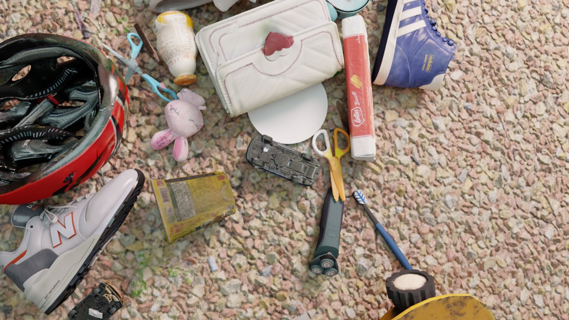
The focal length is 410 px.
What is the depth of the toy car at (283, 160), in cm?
64.8
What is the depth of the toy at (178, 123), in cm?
63.2
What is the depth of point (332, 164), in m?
0.65
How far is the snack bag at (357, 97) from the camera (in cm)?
65.7
